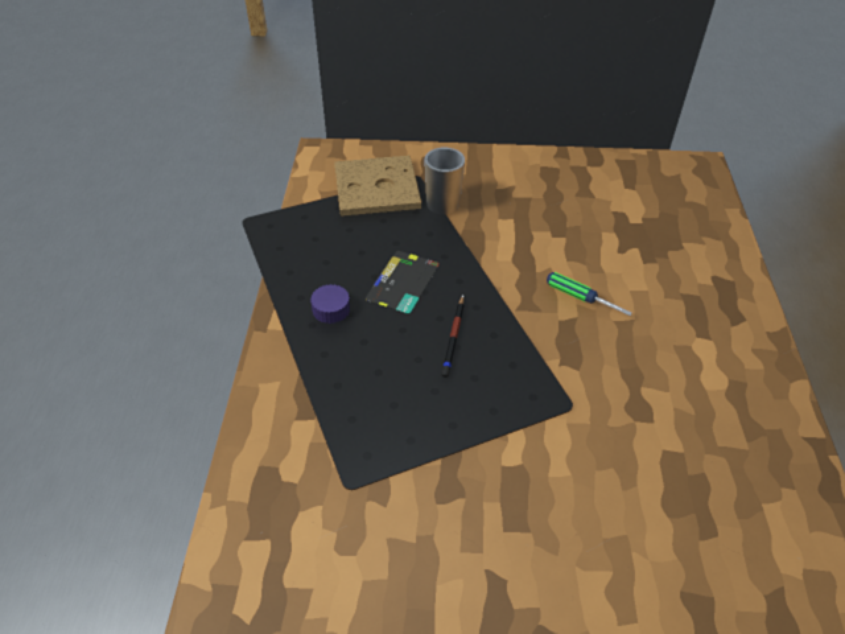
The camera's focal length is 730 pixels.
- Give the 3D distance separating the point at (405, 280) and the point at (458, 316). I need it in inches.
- 3.3 inches
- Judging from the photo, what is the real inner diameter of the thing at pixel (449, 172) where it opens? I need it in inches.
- 1.6 inches
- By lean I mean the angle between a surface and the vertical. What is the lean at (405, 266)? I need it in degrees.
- 90 deg
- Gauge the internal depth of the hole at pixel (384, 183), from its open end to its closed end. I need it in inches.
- 0.3 inches
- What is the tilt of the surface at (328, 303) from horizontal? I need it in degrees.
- 0 deg
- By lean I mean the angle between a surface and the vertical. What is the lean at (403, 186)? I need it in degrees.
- 90 deg
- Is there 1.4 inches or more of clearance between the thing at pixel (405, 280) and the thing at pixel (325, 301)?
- no
